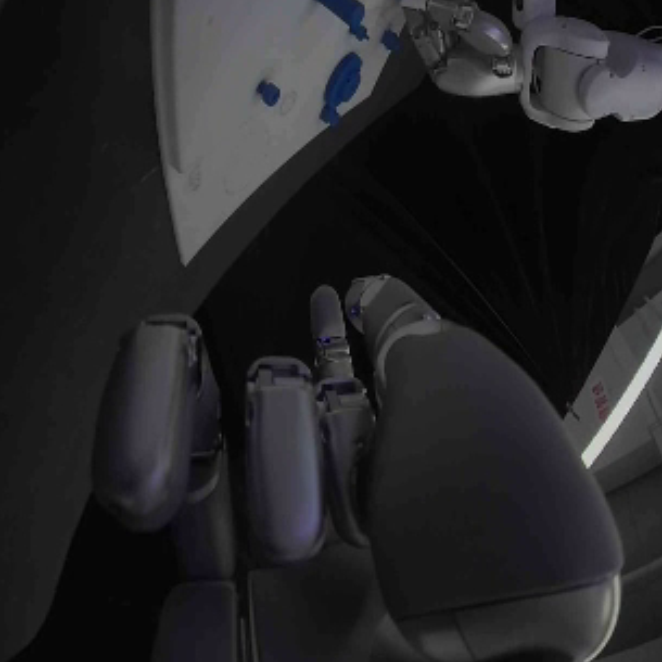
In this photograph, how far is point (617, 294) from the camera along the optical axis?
27.62 inches

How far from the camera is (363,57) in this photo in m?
0.320

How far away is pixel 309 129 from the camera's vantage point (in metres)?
0.340

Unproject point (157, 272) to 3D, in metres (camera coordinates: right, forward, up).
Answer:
(-0.156, 0.243, 0.043)

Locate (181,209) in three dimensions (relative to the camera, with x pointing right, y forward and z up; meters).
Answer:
(-0.121, 0.217, 0.077)

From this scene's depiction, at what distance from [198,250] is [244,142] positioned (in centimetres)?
10.2

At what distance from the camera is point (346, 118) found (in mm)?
430

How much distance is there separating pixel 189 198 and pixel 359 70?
23.3 cm

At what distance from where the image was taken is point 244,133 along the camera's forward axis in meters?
0.230

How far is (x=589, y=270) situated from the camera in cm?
67.4

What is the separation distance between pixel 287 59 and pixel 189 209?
12.0cm

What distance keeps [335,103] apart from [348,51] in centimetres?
5.3

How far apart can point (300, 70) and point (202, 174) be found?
10.8 cm

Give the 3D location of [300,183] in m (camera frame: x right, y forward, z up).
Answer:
(-0.053, 0.455, 0.188)

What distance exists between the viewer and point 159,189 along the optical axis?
0.625ft

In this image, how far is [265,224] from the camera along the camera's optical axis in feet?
1.499

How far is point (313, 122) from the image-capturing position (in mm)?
338

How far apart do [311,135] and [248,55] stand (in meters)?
0.218
